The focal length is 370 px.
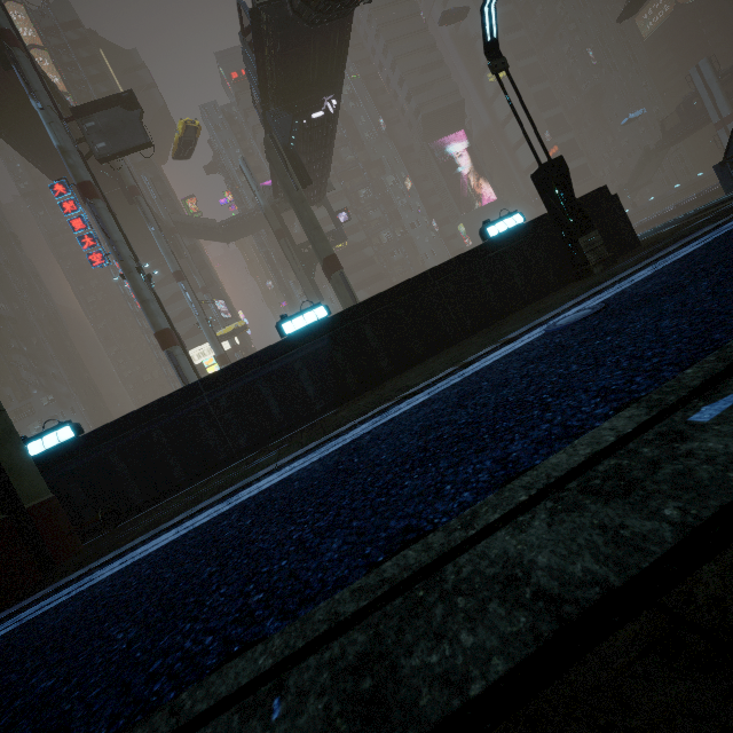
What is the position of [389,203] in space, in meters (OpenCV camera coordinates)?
(4.26, -29.59, 66.44)

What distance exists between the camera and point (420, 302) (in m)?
8.96

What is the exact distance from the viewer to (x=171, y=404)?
7.95m

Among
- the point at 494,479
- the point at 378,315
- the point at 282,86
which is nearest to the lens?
the point at 494,479

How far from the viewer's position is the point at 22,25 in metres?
56.1

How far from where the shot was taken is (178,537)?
3.91 metres

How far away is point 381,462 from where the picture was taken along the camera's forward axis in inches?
117

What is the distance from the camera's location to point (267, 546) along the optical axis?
2418 mm

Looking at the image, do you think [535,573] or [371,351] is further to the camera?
[371,351]

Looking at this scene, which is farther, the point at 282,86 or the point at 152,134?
the point at 152,134

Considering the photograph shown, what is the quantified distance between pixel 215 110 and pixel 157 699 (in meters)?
76.9

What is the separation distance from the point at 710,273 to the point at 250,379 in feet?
24.9

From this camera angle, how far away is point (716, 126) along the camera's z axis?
50.0 metres

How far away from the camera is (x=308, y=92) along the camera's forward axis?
75.6ft

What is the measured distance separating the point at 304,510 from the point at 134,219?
55660 mm

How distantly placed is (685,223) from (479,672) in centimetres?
1350

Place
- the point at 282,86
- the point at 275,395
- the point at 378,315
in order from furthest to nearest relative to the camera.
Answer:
the point at 282,86 → the point at 378,315 → the point at 275,395

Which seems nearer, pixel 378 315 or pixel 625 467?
pixel 625 467

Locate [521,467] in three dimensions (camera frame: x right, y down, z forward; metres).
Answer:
(0.76, 0.49, 1.79)

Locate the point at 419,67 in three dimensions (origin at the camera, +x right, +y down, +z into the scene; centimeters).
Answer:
(931, -5235, 6406)

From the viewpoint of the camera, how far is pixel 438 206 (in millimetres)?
70125

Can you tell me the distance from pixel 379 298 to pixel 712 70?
230ft

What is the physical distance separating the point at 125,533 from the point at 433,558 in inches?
259
